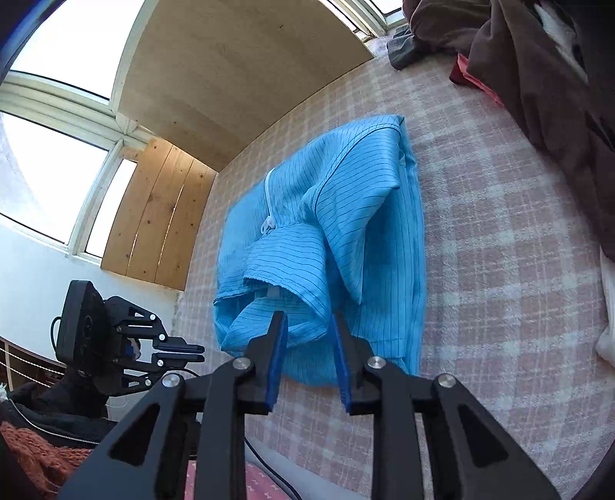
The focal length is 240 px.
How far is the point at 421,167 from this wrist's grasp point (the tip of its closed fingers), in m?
0.167

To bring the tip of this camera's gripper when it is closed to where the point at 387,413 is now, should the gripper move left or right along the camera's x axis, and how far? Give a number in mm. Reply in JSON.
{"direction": "right", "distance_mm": 21}

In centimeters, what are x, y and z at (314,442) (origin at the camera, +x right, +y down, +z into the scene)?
(0.6, 18.2, 18.1)

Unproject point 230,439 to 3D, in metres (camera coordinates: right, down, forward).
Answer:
(-0.020, 0.046, 0.044)

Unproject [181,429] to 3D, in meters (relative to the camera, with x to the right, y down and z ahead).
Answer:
(-0.039, 0.054, 0.051)

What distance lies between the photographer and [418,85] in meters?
0.208

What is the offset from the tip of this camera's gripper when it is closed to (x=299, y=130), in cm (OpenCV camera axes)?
(-1.6, -25.6, 24.1)

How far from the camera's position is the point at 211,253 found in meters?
0.488

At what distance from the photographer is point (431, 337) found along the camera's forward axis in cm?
14.6

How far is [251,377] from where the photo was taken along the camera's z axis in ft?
0.238

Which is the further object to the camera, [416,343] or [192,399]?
[416,343]

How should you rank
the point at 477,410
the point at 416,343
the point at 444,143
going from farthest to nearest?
the point at 444,143 → the point at 416,343 → the point at 477,410

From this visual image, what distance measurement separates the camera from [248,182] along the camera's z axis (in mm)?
454

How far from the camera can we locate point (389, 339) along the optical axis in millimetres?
127

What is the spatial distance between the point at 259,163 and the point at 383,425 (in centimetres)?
47.8

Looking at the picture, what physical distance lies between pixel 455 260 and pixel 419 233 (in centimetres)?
3.9

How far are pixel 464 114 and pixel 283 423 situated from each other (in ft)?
1.224

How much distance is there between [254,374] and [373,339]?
0.084m

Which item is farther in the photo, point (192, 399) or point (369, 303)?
point (369, 303)

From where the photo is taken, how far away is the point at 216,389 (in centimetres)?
6.1

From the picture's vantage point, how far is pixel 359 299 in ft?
0.465

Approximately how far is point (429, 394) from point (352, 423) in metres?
0.142

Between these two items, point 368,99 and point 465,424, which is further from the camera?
point 368,99

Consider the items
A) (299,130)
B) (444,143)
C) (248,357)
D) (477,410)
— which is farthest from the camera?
(299,130)

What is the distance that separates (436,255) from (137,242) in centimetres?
72.1

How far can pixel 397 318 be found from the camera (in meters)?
0.129

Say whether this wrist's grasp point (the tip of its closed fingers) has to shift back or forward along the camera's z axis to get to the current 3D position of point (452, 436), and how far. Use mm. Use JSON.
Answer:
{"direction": "back", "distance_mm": 88}
